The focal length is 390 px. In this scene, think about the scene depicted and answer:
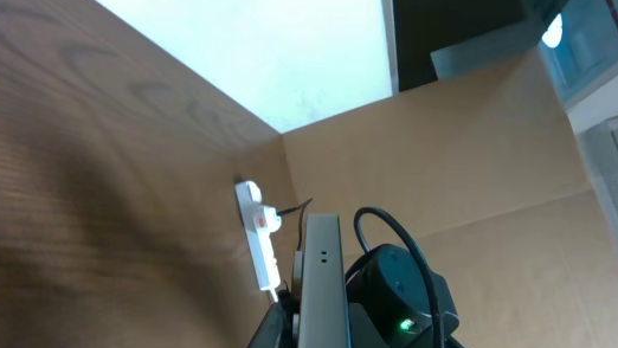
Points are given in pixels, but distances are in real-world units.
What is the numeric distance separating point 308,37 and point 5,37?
47.3cm

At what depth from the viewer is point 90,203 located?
1.284 ft

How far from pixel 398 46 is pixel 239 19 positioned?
20.71 inches

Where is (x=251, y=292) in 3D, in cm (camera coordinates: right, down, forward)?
(-10.1, 21.1, 68.1)

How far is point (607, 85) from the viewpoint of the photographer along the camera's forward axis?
2076mm

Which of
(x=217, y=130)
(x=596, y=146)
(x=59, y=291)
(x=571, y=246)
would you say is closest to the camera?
(x=59, y=291)

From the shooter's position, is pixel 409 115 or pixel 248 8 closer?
pixel 248 8

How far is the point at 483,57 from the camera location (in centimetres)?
107.4

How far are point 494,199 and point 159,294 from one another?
87.7 centimetres

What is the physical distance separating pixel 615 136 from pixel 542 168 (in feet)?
8.800

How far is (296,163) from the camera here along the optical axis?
3.877ft

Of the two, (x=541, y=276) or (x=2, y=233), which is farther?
(x=541, y=276)

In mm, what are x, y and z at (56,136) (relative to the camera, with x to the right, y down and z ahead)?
(-239, -35, 376)

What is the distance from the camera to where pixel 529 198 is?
3.211ft

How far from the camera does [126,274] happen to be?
0.406 metres

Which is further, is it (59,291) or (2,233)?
(59,291)

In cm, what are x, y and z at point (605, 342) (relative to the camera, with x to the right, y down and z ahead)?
(73.1, 41.5, 88.7)

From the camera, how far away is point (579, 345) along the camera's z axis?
90.2cm

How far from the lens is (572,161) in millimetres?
957

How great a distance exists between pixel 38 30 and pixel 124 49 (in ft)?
0.471

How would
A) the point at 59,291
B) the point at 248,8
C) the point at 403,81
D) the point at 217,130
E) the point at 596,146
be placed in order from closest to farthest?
the point at 59,291
the point at 248,8
the point at 217,130
the point at 403,81
the point at 596,146

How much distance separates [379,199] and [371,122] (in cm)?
22.8

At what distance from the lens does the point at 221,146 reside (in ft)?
2.485
